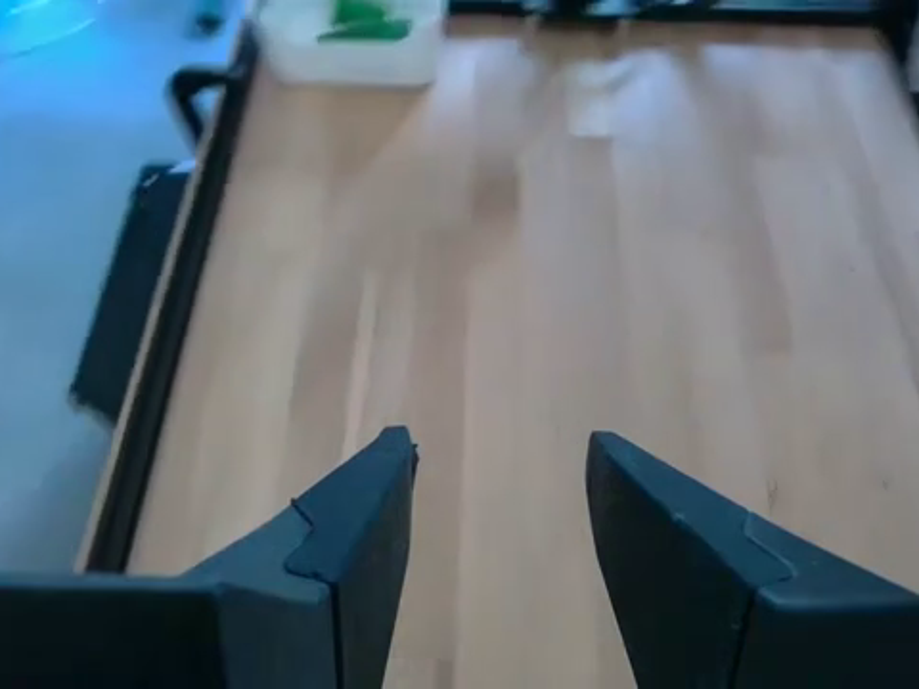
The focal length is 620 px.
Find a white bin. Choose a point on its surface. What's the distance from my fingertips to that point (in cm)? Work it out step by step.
Where the fingertips would meet: at (503, 459), depth ≈ 11.0 cm
White bin: at (360, 64), depth ≈ 66.8 cm
Forward = object depth - fingertip depth = 66.8 - 11.0 = 55.8 cm
Right of the fingertips ≈ -10.3 cm
Down from the fingertips ≈ -33.0 cm
Total distance = sqrt(forward^2 + right^2 + down^2) = sqrt(55.8^2 + (-10.3)^2 + (-33.0)^2) = 65.6 cm
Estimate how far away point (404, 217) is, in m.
0.613
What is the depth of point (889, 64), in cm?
72.6
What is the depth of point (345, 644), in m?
0.063
